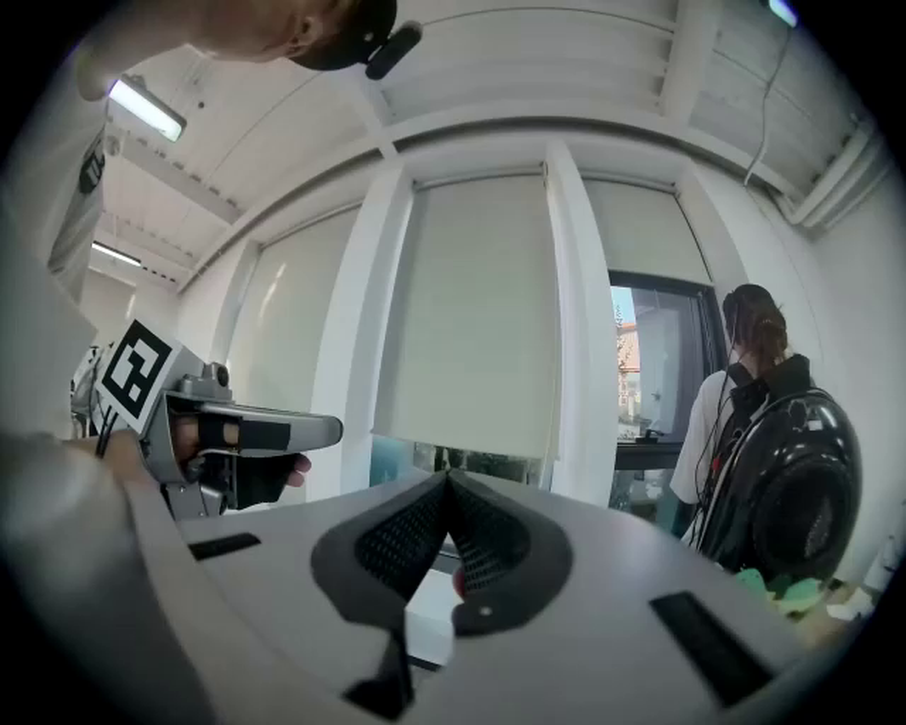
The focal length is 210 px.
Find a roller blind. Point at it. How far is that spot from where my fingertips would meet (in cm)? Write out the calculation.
Where the fingertips would meet: at (439, 465), depth: about 10.7 cm
Roller blind: at (470, 349), depth: about 82.5 cm
Forward = object depth - fingertip depth = 82.5 - 10.7 = 71.8 cm
Right of the fingertips: about 7.5 cm
Down from the fingertips: about -11.5 cm
Total distance = sqrt(forward^2 + right^2 + down^2) = sqrt(71.8^2 + 7.5^2 + (-11.5)^2) = 73.1 cm
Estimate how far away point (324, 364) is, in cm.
80.0
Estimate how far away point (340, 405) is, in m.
0.744
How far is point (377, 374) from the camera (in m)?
0.903
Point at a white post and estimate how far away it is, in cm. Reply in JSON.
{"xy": [596, 436], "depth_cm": 49.5}
